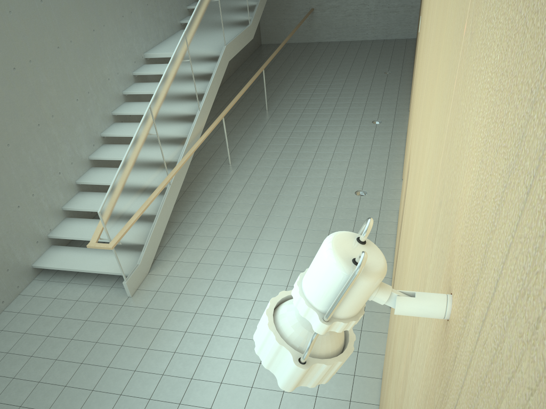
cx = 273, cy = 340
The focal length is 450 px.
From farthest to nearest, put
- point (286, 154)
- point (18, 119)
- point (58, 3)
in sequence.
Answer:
point (286, 154) > point (58, 3) > point (18, 119)

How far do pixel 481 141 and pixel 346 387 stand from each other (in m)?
4.08

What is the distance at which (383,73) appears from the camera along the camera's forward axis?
11186 mm

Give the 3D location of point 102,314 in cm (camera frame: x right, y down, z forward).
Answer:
(-207, -31, 549)

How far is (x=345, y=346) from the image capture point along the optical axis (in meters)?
0.55

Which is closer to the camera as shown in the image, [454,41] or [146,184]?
[454,41]

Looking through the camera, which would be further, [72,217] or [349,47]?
[349,47]

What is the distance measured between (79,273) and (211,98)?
12.0 feet

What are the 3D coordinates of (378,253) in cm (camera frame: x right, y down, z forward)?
(11, -9, 46)

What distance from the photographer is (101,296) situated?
18.8 ft

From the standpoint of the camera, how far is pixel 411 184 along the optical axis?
88.2 inches

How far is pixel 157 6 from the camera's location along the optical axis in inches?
328

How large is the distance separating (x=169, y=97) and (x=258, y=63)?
8.13 m

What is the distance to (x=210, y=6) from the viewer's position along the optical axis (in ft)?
22.9

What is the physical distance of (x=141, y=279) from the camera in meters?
5.85

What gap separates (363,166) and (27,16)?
16.8ft

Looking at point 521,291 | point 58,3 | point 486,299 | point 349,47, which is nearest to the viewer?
point 521,291

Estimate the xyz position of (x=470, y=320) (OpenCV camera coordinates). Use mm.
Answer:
(155, -15, 355)

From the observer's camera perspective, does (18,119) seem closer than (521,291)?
No

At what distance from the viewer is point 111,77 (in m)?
7.26

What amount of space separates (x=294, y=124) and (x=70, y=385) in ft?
23.6

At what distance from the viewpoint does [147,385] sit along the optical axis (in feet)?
15.2

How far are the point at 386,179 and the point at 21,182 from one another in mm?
5286
